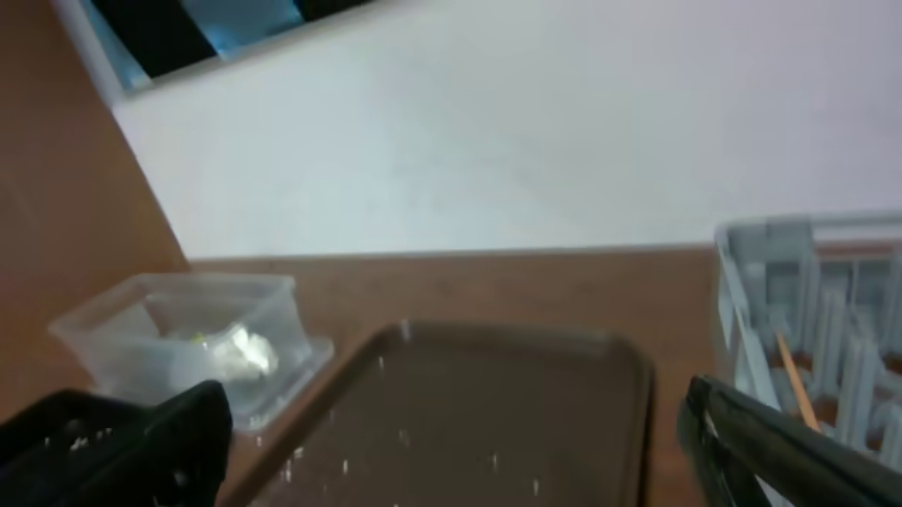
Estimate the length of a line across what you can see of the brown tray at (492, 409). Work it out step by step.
True size ≈ 31.9 cm
Edges: (299, 413), (651, 413)
Apparent size = 651 − 299 = 352 px
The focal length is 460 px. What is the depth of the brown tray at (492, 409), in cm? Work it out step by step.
Depth = focal length × true size ÷ apparent size = 460 × 31.9 ÷ 352 = 41.7 cm
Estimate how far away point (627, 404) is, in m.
0.369
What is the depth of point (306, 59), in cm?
69.7
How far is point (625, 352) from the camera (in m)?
0.422
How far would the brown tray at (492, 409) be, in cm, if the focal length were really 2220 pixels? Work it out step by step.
Depth = focal length × true size ÷ apparent size = 2220 × 31.9 ÷ 352 = 201.2 cm
